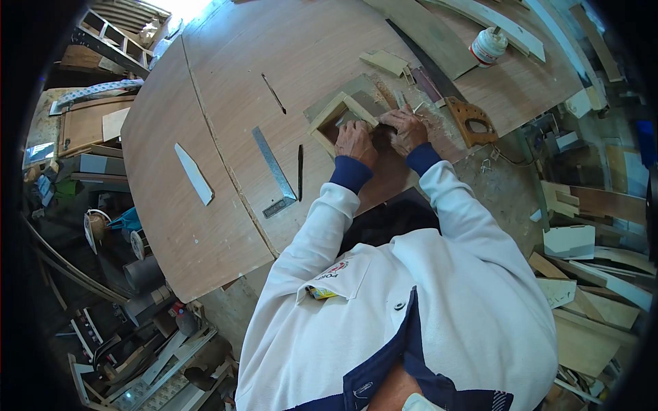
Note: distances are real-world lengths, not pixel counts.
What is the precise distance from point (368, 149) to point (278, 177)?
29.9 centimetres

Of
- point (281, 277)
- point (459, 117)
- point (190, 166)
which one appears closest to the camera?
point (281, 277)

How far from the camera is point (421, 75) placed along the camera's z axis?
1.354 ft

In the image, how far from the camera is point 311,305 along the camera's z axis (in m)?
0.280

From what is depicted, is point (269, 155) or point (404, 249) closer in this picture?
point (404, 249)

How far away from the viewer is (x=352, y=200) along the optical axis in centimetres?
36.7

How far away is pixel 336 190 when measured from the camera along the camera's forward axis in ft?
1.191

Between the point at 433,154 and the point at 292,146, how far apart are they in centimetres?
35.8

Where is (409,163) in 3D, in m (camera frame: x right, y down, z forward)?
(0.139, -0.098, 0.400)

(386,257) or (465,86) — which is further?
(465,86)

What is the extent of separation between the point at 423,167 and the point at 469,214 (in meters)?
0.129

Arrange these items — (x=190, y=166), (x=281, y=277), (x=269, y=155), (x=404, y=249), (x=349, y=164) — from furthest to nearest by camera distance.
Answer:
(x=190, y=166) → (x=269, y=155) → (x=349, y=164) → (x=281, y=277) → (x=404, y=249)

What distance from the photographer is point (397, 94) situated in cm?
46.0

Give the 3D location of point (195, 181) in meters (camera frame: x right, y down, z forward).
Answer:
(-0.530, -0.113, 0.632)

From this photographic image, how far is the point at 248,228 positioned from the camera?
0.628m

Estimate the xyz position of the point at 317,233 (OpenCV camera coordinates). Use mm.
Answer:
(-39, 36, 356)

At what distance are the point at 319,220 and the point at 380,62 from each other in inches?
16.87

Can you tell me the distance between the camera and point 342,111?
0.446 meters

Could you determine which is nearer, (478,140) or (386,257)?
(386,257)

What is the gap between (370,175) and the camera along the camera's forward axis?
14.95 inches

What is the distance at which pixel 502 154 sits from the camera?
42.49 inches

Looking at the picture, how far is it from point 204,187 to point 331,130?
0.488 m

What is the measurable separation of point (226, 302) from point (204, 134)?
1.771 meters
